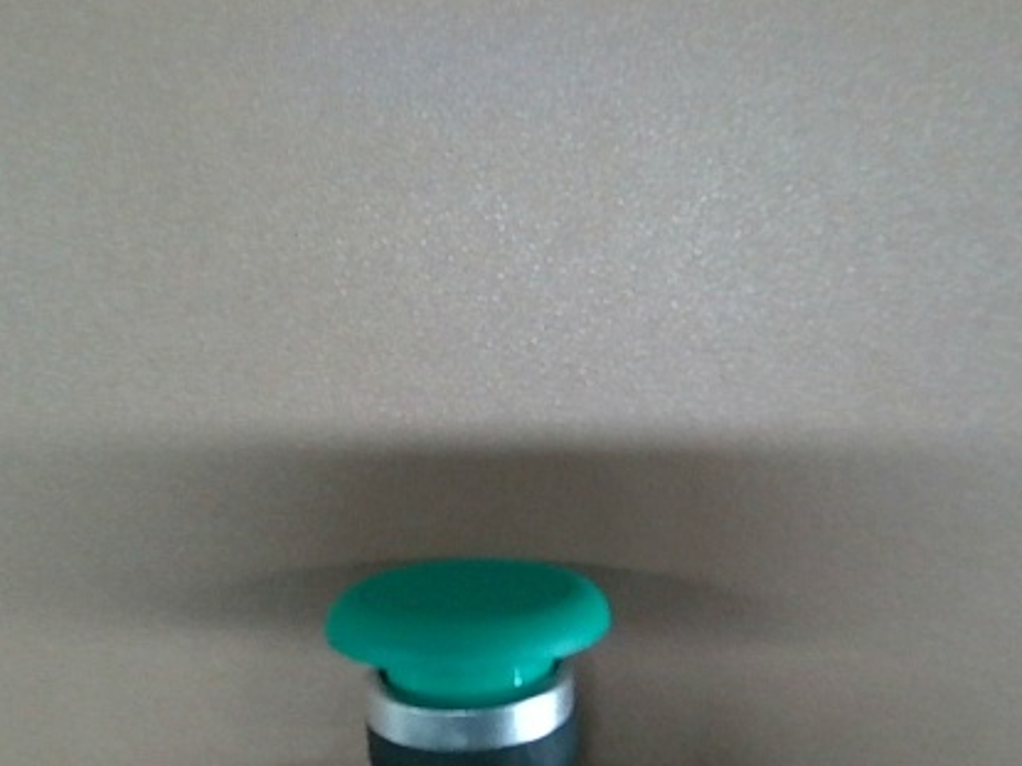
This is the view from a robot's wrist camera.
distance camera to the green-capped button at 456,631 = 12 cm
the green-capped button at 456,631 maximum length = 4 cm
